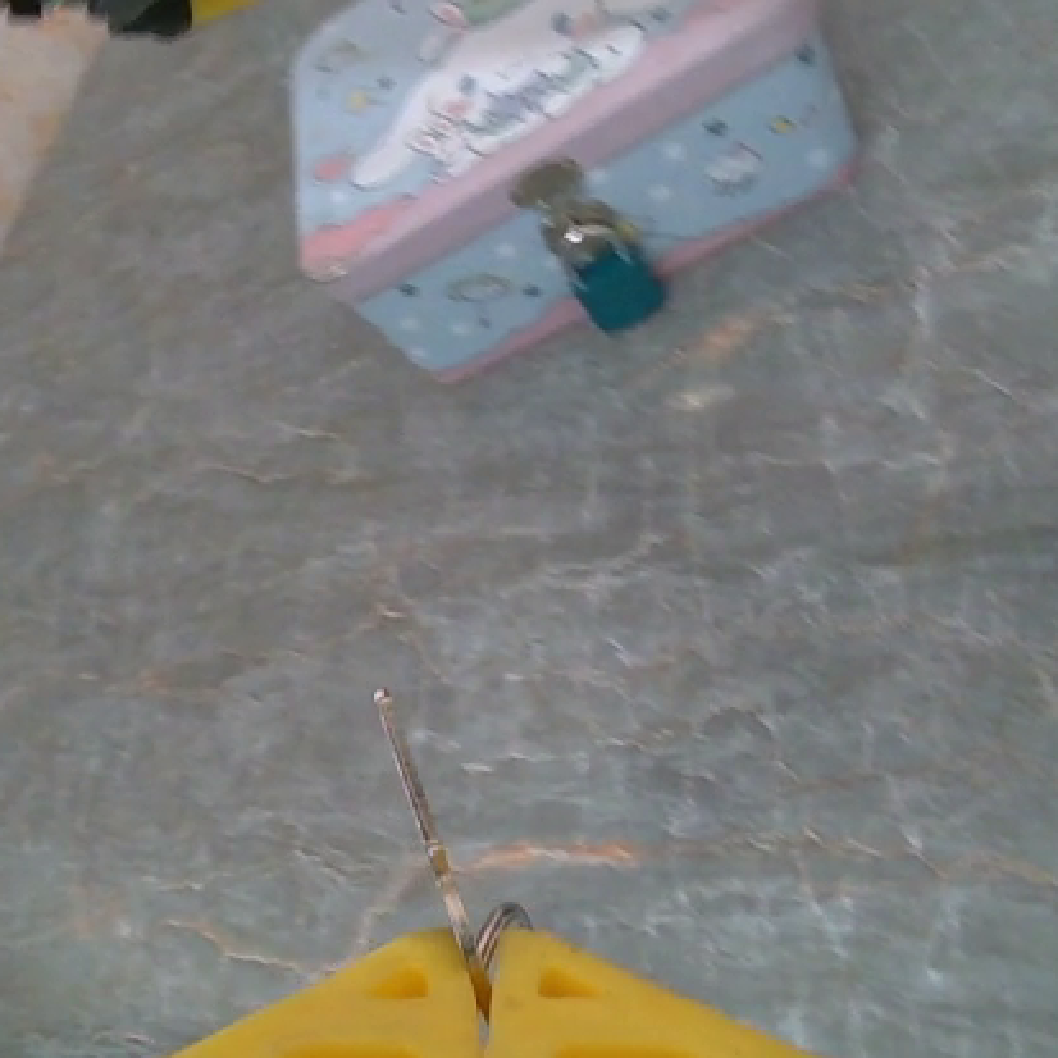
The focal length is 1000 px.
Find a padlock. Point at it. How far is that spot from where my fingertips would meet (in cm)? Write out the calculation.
Where the fingertips would meet: at (493, 983), depth ≈ 9.3 cm
Padlock: at (618, 288), depth ≈ 33.3 cm
Ahead = object depth - fingertip depth = 33.3 - 9.3 = 24.0 cm
Right of the fingertips ≈ 4.3 cm
Down from the fingertips ≈ -14.1 cm
Straight-line distance = sqrt(ahead^2 + right^2 + down^2) = sqrt(24.0^2 + 4.3^2 + (-14.1)^2) = 28.2 cm
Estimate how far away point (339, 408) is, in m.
0.42
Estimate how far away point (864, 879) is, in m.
0.25
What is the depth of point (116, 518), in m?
0.48
